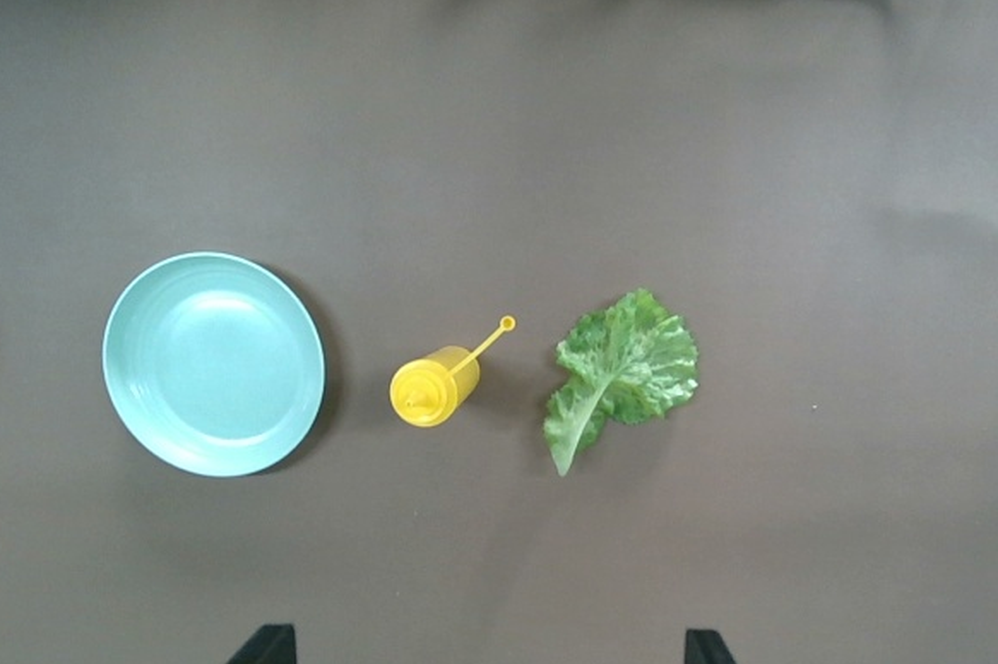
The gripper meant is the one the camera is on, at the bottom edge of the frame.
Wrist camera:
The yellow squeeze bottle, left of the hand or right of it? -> Looks like left.
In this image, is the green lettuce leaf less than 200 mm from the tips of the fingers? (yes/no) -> no
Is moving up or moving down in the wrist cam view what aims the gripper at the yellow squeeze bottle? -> Up, in the camera frame.
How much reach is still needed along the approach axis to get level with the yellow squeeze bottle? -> Close to 294 mm.
